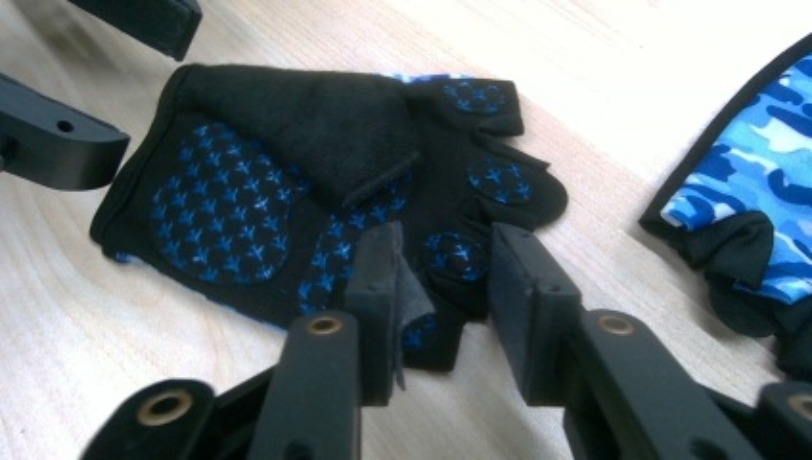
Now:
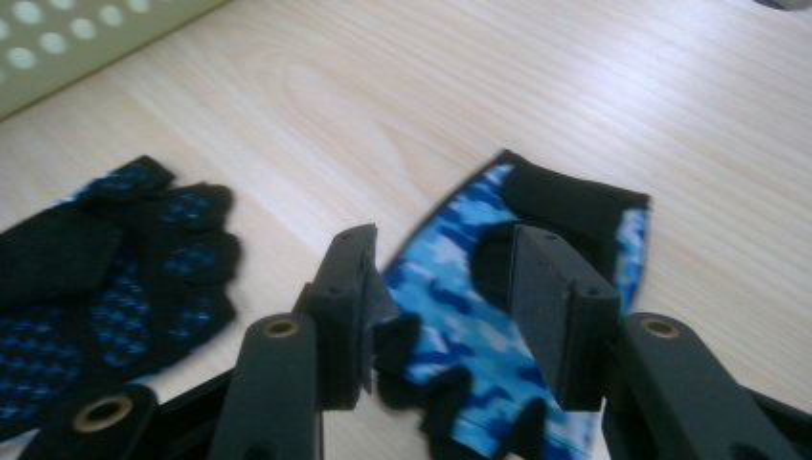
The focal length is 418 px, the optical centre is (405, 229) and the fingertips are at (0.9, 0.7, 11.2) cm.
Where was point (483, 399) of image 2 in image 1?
out of view
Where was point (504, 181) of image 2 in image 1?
out of view
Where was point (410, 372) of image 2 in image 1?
[777, 288]
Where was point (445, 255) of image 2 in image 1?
[786, 143]
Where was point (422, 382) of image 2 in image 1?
[795, 299]
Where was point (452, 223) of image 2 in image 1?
[786, 103]
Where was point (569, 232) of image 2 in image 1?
out of view
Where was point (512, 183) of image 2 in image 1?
out of view
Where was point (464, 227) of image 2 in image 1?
[805, 107]
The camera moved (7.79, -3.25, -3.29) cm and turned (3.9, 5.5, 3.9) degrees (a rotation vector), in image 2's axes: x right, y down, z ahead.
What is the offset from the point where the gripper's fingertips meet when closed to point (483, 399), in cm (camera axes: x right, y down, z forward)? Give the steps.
In image 1: out of view, so can't triangulate
Depth ≈ 13.6 cm
Right of the camera = (x - centre x) × depth / focal length = (483 - 405) × 13.6 / 418 = 2.5 cm
Down from the camera = (y - centre y) × depth / focal length = (399 - 229) × 13.6 / 418 = 5.5 cm
Offset = (right, down, depth) - fingertips = (2.5, 5.5, 13.6) - (0.9, 0.7, 11.2) = (1.6, 4.8, 2.4) cm
If I closed now, would that point be between the fingertips? no
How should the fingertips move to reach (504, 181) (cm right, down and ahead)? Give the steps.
In image 1: out of view, so can't triangulate
Depth ≈ 17.4 cm
Right of the camera = (x - centre x) × depth / focal length = (504 - 405) × 17.4 / 418 = 4.1 cm
Down from the camera = (y - centre y) × depth / focal length = (181 - 229) × 17.4 / 418 = -2.0 cm
Offset = (right, down, depth) - fingertips = (4.1, -2.0, 17.4) - (0.9, 0.7, 11.2) = (3.2, -2.7, 6.2) cm
If I closed now, would that point be between the fingertips? no
